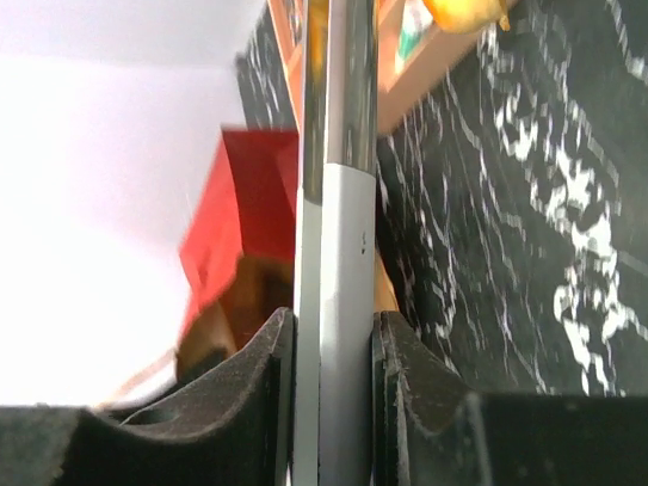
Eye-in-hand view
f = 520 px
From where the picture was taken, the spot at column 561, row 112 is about 31 cm away.
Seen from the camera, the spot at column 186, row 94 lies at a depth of 91 cm.
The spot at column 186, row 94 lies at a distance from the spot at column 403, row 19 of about 64 cm.
